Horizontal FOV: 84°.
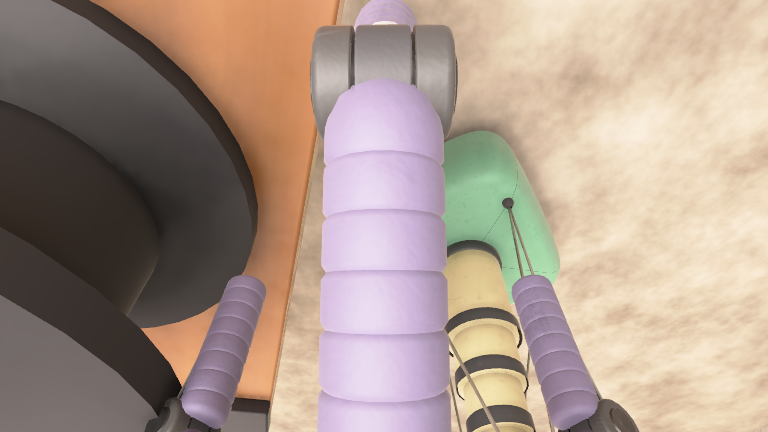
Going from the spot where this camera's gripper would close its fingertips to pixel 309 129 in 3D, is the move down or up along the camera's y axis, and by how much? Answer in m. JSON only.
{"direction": "up", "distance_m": 0.037}

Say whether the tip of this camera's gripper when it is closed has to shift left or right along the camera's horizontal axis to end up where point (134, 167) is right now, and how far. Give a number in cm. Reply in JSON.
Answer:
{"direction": "left", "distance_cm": 9.6}

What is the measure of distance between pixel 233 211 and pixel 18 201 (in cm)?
7.2

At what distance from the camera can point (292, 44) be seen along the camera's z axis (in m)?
0.15

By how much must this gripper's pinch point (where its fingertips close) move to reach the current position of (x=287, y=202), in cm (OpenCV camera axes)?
(-4.6, -0.8, 6.5)

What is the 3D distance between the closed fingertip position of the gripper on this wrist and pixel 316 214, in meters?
1.19

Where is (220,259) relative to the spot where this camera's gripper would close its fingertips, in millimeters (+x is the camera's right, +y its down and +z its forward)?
(-78, 19, 67)

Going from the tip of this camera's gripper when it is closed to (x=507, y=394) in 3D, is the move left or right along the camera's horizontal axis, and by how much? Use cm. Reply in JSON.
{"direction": "right", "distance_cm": 23.2}

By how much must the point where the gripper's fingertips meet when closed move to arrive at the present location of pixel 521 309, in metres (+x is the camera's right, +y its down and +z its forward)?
(0.044, 0.029, 0.007)

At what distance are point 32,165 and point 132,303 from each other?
2.55 inches

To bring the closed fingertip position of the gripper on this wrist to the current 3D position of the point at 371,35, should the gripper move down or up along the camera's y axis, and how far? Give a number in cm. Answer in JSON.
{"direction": "up", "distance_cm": 2.2}

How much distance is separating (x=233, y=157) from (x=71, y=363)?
95 millimetres

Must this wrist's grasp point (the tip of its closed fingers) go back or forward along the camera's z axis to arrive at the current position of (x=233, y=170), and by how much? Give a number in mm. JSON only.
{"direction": "forward", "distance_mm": 39}

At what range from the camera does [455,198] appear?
1010 mm

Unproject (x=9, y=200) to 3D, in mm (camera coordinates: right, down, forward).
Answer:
(-109, -5, 124)

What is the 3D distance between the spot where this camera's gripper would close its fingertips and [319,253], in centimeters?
129.8

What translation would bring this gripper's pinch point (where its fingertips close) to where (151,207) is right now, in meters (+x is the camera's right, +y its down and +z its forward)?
(-0.096, -0.005, 0.040)

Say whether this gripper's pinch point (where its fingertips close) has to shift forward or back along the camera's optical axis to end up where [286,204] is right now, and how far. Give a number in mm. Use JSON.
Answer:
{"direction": "forward", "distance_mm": 66}

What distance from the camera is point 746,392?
195.5 cm

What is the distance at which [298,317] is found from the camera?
5.333 feet
